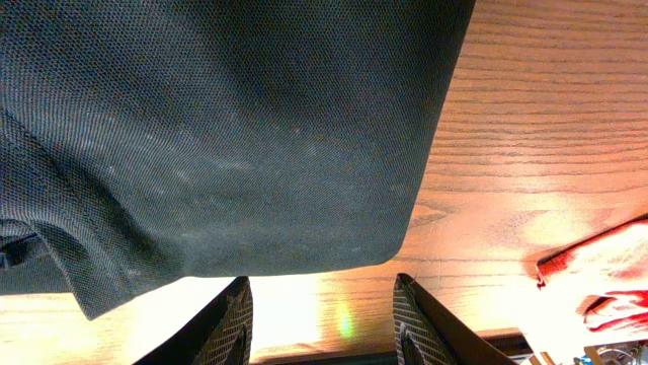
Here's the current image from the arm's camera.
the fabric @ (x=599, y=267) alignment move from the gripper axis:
right by 0.227 m, then down by 0.103 m
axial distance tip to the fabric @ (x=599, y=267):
0.142 m
